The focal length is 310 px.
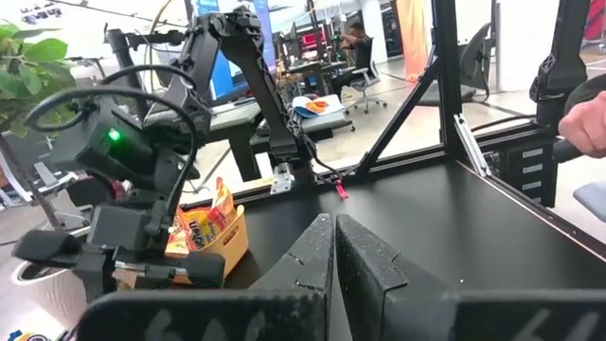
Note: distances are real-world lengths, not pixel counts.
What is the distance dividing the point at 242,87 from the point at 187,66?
27.97 inches

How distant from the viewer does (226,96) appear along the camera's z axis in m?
1.018

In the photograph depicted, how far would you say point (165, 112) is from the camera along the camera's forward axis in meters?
0.359

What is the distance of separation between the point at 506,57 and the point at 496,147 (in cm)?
364.7

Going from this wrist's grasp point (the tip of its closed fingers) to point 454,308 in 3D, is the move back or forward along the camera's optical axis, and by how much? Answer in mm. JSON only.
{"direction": "back", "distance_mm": 73}

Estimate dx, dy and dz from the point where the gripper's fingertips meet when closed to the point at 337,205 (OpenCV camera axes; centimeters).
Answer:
(5.6, 4.7, 53.0)

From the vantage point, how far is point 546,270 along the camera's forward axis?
1.201 feet

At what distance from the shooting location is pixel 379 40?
16.395 feet

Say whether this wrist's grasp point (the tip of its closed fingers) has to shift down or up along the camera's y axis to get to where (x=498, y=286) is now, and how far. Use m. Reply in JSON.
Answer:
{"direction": "down", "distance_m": 0.116}

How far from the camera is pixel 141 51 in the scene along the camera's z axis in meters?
1.127

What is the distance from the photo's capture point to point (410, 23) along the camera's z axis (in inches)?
187.86

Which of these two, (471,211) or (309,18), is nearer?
(471,211)

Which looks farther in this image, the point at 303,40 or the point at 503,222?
the point at 303,40

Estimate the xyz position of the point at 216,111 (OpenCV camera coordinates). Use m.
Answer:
(-0.410, -0.285, 1.408)

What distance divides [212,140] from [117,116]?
32.10 inches

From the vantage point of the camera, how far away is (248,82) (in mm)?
592

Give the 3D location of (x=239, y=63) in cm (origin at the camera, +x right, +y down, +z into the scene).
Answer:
(-12.3, -20.3, 56.7)

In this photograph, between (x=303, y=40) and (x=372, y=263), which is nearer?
(x=372, y=263)

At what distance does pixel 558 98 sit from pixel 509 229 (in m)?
0.414

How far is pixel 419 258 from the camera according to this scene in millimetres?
438

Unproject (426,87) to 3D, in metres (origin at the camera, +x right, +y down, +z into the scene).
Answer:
(0.257, -0.182, 0.649)

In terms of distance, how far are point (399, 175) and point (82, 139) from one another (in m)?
0.587

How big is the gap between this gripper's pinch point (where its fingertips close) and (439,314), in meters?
0.070

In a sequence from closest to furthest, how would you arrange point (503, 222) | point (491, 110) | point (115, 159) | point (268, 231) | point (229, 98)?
point (115, 159)
point (503, 222)
point (268, 231)
point (229, 98)
point (491, 110)

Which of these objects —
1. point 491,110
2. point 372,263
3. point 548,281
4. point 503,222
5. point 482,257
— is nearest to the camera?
point 372,263

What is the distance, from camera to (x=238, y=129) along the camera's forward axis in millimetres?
1099

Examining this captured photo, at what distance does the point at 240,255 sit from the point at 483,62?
2413mm
